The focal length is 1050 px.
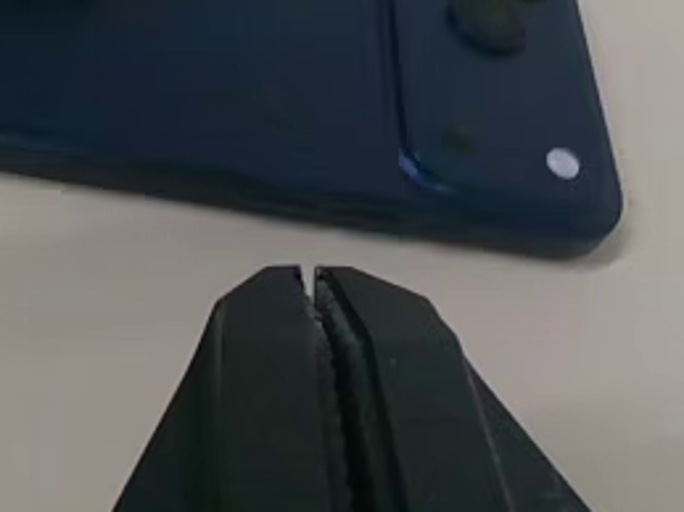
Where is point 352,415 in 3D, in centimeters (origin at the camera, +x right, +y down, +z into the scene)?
(0.1, 1.1, 7.3)

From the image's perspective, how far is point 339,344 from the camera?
0.262 ft

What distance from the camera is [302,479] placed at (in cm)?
6.6

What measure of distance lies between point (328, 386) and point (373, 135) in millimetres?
107

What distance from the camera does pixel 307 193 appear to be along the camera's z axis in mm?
171

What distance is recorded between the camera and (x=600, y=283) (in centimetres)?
19.3

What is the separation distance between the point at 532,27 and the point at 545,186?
0.04m

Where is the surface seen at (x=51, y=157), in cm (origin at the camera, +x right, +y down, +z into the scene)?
(-4.5, -1.5, 15.7)

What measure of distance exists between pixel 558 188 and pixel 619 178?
0.104 feet

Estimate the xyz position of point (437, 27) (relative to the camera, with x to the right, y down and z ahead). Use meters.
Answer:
(0.017, -0.043, 0.197)

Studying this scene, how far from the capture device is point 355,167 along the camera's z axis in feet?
0.57

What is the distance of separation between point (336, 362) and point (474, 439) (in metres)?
0.01

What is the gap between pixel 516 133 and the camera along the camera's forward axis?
0.19 metres

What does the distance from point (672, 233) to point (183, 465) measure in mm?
157

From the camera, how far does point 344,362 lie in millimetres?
78

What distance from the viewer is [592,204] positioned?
0.19 m

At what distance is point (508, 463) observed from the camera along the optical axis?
2.80 inches
